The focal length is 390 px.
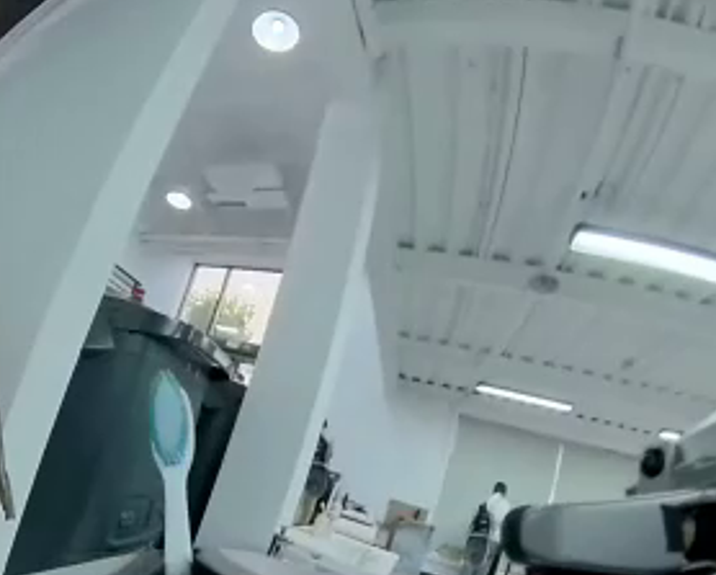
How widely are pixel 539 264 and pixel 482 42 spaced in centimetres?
196.1

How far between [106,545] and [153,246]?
7.147 m

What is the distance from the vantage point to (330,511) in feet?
6.115

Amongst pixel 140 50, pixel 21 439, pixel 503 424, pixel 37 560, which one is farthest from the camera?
pixel 503 424

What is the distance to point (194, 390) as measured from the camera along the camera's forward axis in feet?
3.273

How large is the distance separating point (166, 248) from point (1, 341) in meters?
7.027

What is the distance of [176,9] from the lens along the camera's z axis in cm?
82.3

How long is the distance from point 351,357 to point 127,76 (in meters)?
5.462

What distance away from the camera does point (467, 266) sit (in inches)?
128.44

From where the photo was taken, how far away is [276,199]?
5.727 metres

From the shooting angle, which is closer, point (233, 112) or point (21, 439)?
point (21, 439)

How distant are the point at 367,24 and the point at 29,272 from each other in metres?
1.561

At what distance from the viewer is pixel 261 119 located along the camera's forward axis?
4.614m

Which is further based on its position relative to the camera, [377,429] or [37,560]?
[377,429]

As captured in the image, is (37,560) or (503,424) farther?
(503,424)

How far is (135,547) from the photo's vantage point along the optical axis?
0.712 metres

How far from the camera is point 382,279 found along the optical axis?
3521 mm

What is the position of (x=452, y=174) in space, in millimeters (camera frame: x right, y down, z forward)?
(593, -692, 2579)

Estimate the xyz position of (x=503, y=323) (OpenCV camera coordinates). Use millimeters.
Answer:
(1466, 328, 4163)

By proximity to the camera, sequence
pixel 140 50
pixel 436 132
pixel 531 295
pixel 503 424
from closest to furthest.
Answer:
pixel 140 50 → pixel 436 132 → pixel 531 295 → pixel 503 424

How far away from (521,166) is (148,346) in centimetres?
231.7

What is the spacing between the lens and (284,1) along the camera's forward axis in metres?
3.411

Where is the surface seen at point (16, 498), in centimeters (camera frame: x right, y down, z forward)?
(-49.6, 32.2, 37.5)
